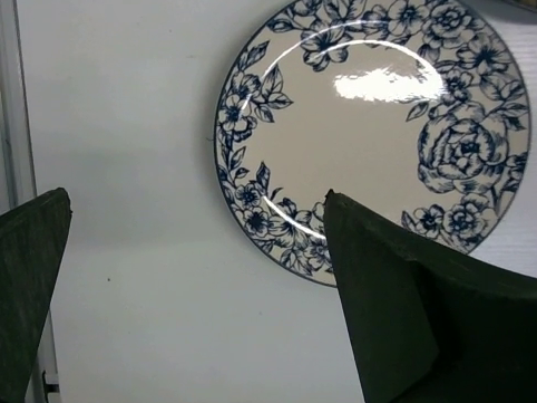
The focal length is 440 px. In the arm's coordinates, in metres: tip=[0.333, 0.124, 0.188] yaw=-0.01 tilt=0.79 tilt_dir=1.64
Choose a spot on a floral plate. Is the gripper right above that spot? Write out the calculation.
Floral plate: pixel (376, 92)
Spot straight below the gripper: (223, 155)
Gap right in the picture ≈ 0.108 m
Gap up in the picture ≈ 0.044 m
Picture right, in the arm's axes = (cos(yaw), sin(yaw)) = (cos(-0.01), sin(-0.01)) = (1.000, -0.010)
Picture up, in the arm's axes = (-sin(yaw), cos(yaw)) = (0.010, 1.000)
Move = gap right × picture right + gap up × picture up = 0.108 × (1.000, -0.010) + 0.044 × (0.010, 1.000) = (0.108, 0.043) m
New position = tip + move = (0.333, 0.124) + (0.108, 0.043) = (0.441, 0.167) m
Distance to move = √(0.108² + 0.043²) = 0.116 m
Lined up (within 0.02 m)? 0.116 ≥ 0.02, so no
